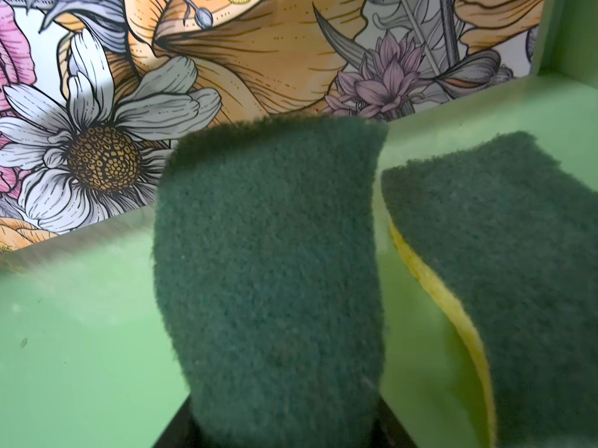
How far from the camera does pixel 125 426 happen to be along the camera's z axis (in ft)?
0.40

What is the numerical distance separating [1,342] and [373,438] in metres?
0.24

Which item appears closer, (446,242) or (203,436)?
(203,436)

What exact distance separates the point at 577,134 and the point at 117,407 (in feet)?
0.83

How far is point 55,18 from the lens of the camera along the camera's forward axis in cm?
25.0

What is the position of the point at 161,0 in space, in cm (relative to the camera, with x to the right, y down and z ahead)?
(-12.0, -18.2, 24.7)

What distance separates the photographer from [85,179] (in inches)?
14.27

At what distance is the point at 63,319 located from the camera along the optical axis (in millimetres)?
178

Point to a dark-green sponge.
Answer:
(270, 273)

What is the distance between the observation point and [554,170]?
120 mm

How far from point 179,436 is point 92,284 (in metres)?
0.17

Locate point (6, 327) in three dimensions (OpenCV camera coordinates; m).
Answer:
(-0.203, 0.067, 0.190)

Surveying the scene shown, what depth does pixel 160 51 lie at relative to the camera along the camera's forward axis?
27.2 cm

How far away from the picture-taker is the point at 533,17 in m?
0.28

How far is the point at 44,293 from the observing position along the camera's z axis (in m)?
0.20

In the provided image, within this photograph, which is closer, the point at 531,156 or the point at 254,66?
the point at 531,156

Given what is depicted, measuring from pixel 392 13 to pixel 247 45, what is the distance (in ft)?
0.44
